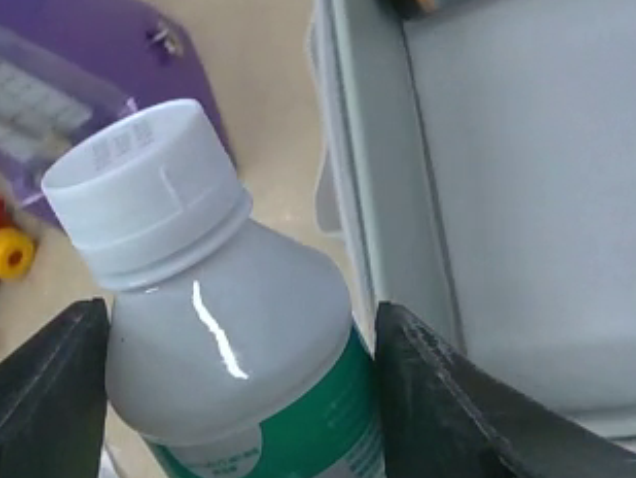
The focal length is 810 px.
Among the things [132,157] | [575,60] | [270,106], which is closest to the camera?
[132,157]

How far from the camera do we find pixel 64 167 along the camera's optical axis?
13.1 cm

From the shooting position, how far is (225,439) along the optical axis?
12.8cm

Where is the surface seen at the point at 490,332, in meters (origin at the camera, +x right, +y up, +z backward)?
(0.069, -0.038, -0.334)

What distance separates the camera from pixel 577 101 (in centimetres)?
33.4

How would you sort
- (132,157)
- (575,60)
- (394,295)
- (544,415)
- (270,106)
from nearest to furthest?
1. (544,415)
2. (132,157)
3. (394,295)
4. (575,60)
5. (270,106)

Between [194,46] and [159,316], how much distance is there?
0.318 m

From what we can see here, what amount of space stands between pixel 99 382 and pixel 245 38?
30.4 centimetres

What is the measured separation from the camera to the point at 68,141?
348 millimetres

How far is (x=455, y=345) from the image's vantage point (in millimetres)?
336

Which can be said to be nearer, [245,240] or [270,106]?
[245,240]

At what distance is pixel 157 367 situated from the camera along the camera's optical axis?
0.128m

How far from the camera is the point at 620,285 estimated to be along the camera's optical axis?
1.042ft

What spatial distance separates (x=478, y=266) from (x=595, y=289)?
0.150 ft

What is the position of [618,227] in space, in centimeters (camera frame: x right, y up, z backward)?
(11.5, 0.4, -32.1)

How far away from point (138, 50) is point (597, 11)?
0.200m

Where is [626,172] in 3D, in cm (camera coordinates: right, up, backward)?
(11.9, 2.6, -32.3)

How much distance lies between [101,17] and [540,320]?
0.755 ft

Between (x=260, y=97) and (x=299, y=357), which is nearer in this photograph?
(x=299, y=357)

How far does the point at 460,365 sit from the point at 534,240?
0.754ft

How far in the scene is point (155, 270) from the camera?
125mm

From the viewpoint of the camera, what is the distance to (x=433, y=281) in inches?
12.84

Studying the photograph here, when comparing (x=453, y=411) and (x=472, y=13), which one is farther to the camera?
(x=472, y=13)
